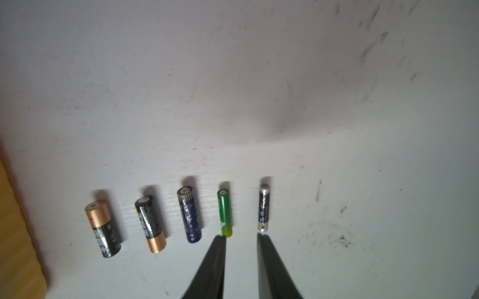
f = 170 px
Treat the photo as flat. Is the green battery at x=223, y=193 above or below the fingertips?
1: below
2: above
2: above
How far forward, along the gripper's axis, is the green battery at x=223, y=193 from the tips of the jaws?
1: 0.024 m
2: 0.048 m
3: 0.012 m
2: 0.048 m
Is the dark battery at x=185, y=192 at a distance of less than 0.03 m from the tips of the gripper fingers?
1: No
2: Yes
1: No
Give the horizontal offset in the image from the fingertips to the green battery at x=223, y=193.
left by 0.014 m
